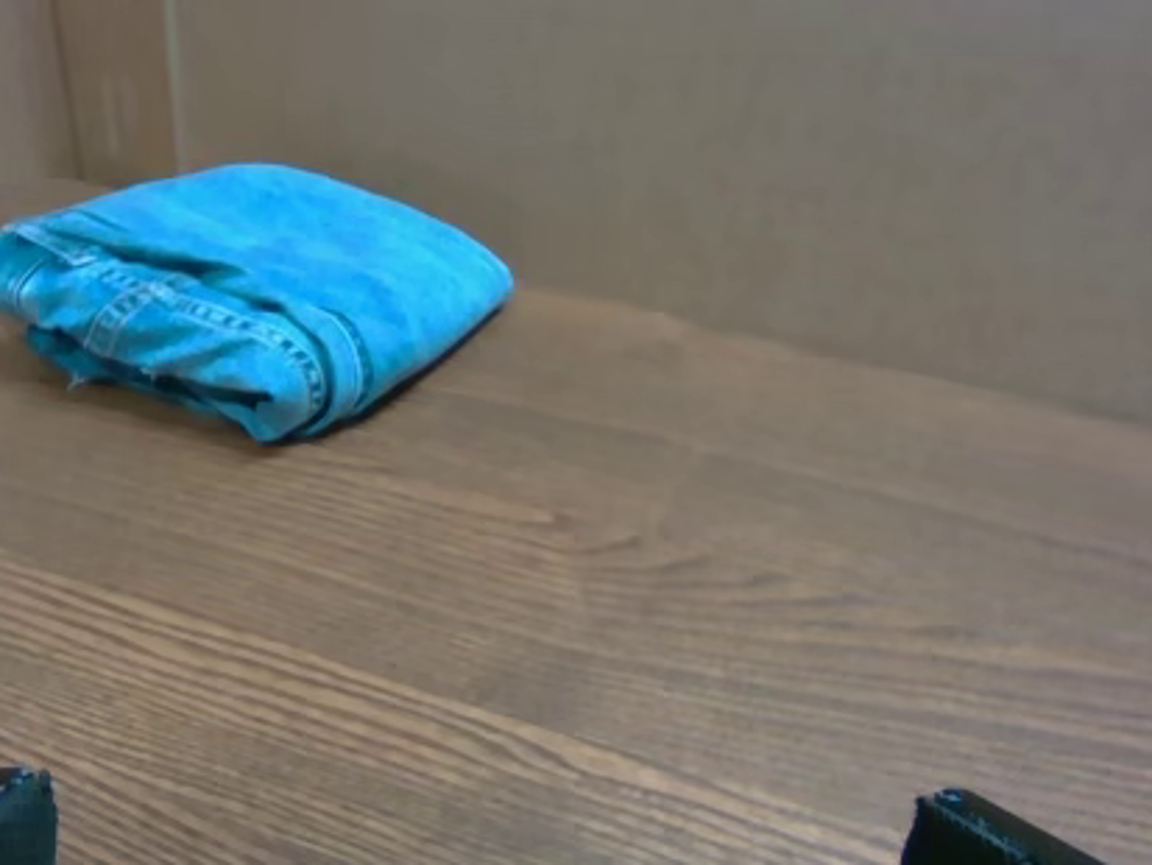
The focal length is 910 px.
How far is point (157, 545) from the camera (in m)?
0.367
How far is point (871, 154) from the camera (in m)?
0.526
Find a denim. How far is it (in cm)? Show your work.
Location: (241, 288)
Edges: (25, 219), (436, 356)
Size in the image = sqrt((436 - 25)**2 + (356 - 219)**2) = 433 px
Physical size ~ 21.2 cm
Distance = focal length * physical size / size in the image = 910 * 21.2 / 433 = 44.6 cm
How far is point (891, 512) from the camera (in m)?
0.445
